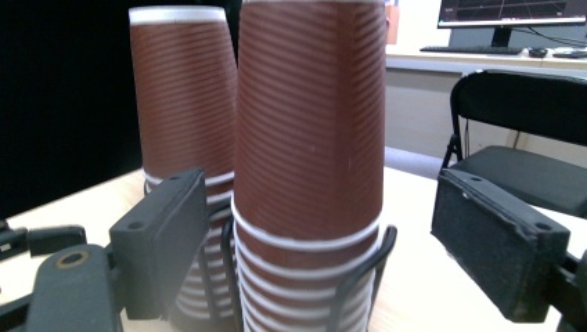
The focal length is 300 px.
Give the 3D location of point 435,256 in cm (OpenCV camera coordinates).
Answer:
(16.1, 10.1, 33.5)

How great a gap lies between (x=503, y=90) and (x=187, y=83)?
919 mm

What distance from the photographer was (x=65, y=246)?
242mm

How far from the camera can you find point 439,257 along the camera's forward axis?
1.095 feet

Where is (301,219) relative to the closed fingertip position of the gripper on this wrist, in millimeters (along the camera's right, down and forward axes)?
(-5, 16, 24)

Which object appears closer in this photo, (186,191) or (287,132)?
(186,191)

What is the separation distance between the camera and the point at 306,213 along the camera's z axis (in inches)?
5.33

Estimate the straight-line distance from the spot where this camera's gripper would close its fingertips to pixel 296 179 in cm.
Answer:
2.0

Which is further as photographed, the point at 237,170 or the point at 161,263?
the point at 237,170

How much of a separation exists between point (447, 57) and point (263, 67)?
1.435 m

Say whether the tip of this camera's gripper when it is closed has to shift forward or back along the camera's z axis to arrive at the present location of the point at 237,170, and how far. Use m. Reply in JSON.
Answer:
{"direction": "forward", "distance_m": 0.042}

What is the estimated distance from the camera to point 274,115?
0.409 ft

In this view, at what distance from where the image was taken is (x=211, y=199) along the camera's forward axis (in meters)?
0.213

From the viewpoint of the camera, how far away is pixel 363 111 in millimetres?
126

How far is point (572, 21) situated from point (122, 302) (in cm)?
188.2

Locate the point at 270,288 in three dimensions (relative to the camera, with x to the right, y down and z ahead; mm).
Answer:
(-11, 62, 154)

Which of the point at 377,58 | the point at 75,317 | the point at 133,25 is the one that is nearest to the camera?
the point at 75,317

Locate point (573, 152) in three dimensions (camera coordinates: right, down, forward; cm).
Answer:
(107.1, -5.3, 113.5)

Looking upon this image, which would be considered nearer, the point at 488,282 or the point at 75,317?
the point at 75,317

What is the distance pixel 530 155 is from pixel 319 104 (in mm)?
1276

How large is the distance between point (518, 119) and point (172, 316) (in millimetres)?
977

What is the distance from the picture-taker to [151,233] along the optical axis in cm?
6.7

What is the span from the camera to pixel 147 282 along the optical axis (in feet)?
0.221

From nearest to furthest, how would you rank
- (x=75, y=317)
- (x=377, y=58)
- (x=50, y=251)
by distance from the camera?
(x=75, y=317)
(x=377, y=58)
(x=50, y=251)

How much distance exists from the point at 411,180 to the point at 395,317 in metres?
0.276

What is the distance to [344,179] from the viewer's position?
13.2 centimetres

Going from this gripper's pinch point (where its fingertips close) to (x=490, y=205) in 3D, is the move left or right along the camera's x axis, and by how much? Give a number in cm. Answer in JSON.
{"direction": "right", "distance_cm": 4.1}
